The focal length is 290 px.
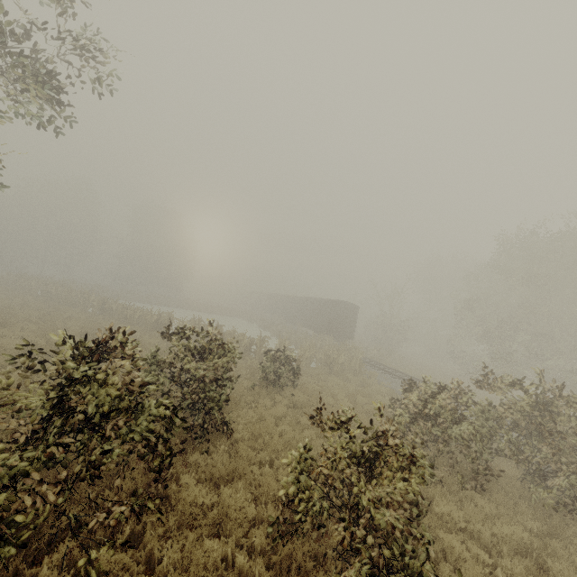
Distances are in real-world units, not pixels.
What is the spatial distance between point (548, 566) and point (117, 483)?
26.7 ft

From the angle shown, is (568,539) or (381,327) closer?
(568,539)

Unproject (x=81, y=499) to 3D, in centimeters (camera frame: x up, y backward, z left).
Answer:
(-351, -479, 343)

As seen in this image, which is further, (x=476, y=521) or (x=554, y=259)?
(x=554, y=259)

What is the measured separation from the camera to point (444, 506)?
21.4ft

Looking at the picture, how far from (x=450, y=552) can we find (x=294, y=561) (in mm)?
3445

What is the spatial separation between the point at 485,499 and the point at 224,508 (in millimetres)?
6181

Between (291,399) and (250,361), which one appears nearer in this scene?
(291,399)

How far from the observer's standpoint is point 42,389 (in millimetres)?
4375

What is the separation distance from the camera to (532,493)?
733 cm

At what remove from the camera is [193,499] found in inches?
205

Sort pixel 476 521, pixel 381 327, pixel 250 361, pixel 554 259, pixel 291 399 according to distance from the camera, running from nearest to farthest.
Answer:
pixel 476 521, pixel 291 399, pixel 250 361, pixel 554 259, pixel 381 327

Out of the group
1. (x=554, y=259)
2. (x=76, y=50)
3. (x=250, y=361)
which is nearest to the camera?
(x=76, y=50)

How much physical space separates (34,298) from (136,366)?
25.7m

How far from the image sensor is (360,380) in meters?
18.1

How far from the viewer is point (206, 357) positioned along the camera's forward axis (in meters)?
8.12

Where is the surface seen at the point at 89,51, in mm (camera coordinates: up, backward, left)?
(5592, -6816, 4697)

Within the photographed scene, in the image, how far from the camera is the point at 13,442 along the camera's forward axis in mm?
4086

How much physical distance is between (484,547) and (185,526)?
237 inches

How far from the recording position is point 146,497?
5.05 metres

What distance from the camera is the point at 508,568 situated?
5.27 m

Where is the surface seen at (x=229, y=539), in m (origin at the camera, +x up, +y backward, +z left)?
(-3.90, -4.48, 0.92)
